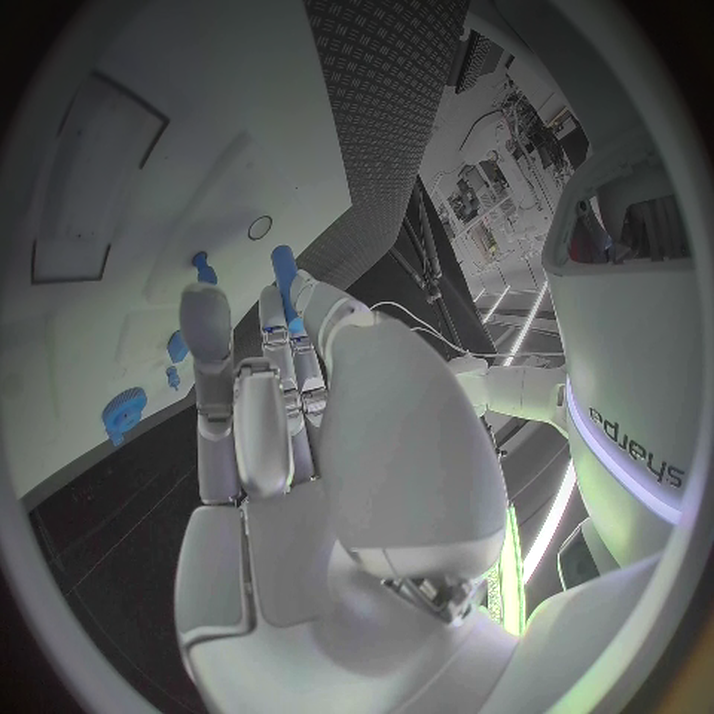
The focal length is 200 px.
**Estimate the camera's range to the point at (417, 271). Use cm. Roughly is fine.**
approx. 67 cm

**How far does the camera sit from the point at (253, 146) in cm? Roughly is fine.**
approx. 8 cm

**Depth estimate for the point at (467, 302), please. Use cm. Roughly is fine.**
approx. 132 cm

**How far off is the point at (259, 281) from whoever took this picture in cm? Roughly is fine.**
approx. 22 cm

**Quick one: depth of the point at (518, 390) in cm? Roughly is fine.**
approx. 34 cm

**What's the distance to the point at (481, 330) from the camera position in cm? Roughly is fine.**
approx. 137 cm

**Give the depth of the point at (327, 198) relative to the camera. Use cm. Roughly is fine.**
approx. 18 cm

